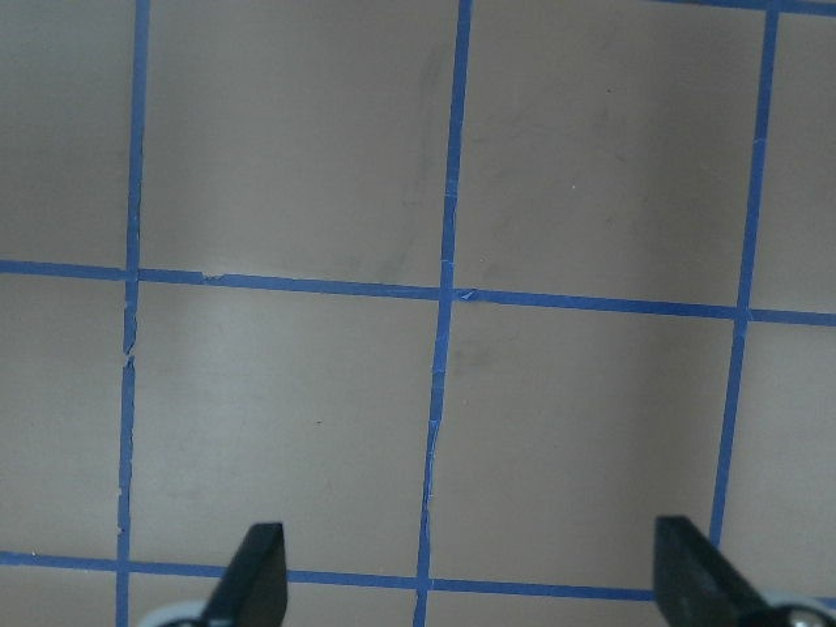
- Give the pixel coordinates of a blue tape.
- x=444, y=295
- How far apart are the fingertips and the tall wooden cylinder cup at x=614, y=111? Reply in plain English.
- No tall wooden cylinder cup in view, so I can't say.
